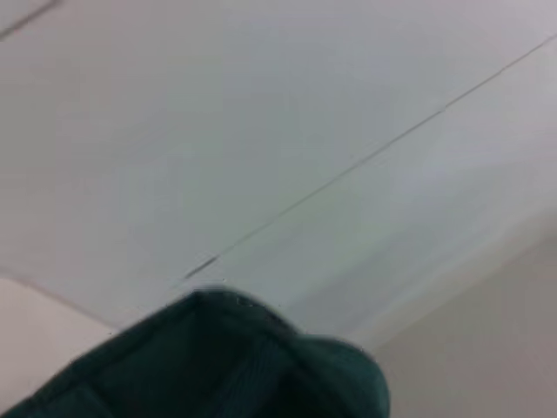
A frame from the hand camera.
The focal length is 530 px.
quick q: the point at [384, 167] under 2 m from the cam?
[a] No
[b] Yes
b
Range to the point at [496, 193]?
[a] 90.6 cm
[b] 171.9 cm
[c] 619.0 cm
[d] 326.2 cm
a
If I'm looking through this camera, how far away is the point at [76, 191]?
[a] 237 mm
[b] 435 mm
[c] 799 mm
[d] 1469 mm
b
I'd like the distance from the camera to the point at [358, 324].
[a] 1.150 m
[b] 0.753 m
a
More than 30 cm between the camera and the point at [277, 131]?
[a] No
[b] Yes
b
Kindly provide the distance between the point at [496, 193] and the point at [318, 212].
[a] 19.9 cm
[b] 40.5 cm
b
